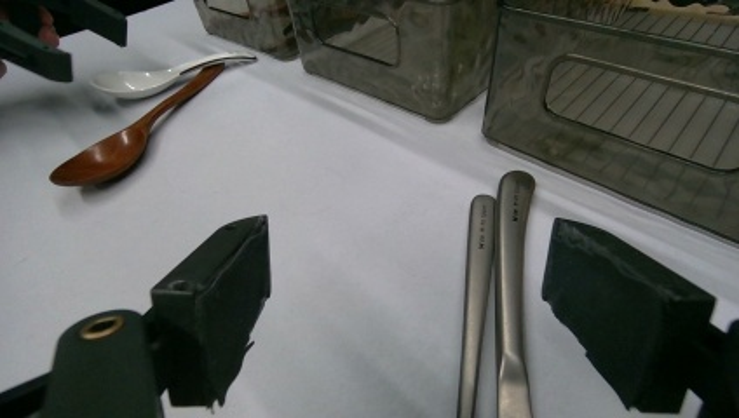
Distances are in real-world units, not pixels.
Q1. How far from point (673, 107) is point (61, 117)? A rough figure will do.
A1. 18 inches

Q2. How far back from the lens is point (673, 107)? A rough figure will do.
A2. 9 inches

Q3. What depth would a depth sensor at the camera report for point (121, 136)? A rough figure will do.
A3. 10 inches

